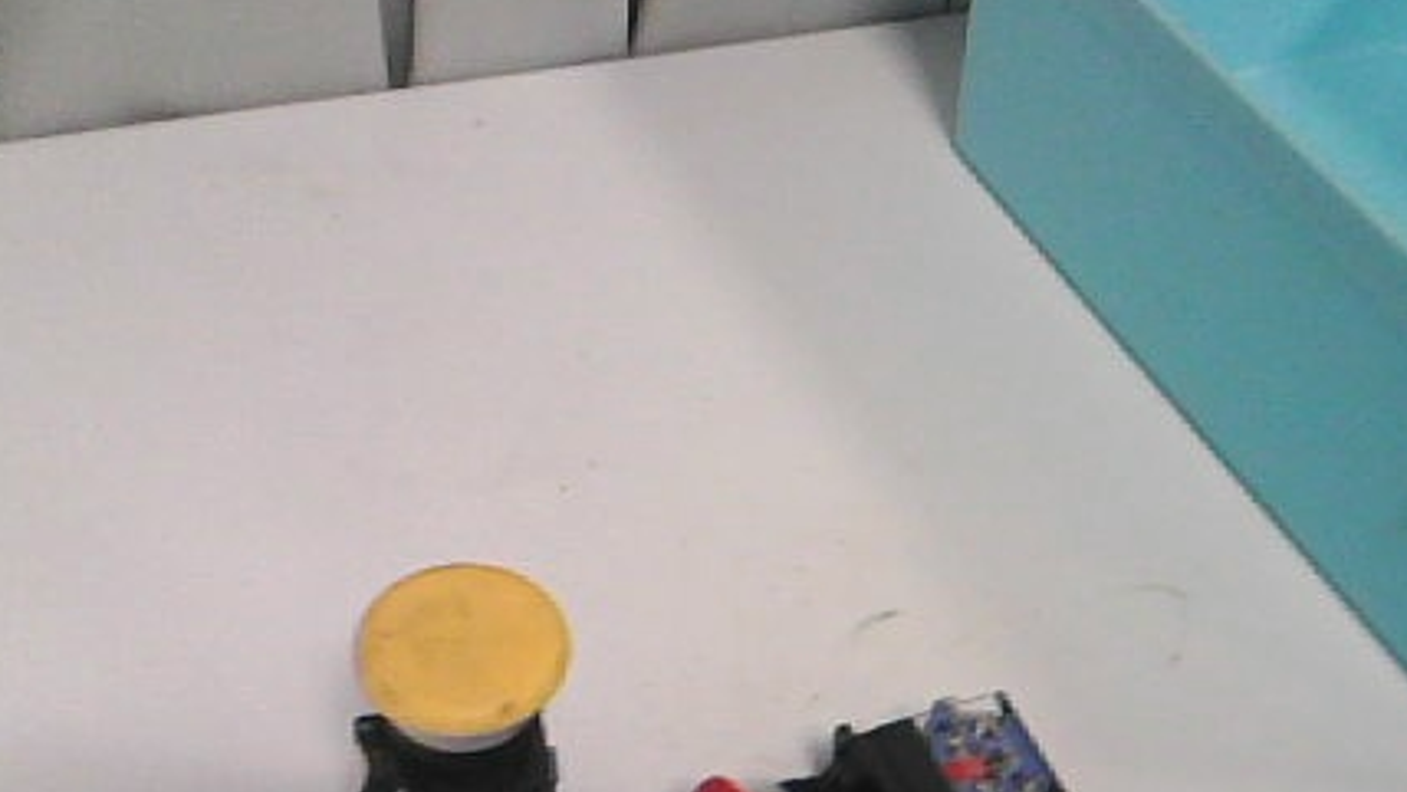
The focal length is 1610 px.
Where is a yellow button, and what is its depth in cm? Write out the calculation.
Location: (458, 645)
Edges: (356, 652), (570, 652)
Span in the image = 570 − 356 = 214 px
Physical span ≈ 3.6 cm
Depth = focal length × physical span ÷ span in the image = 1610 × 3.6 ÷ 214 = 27.1 cm
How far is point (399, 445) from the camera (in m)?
0.405
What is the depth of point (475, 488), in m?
0.401
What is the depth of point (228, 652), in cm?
35.7
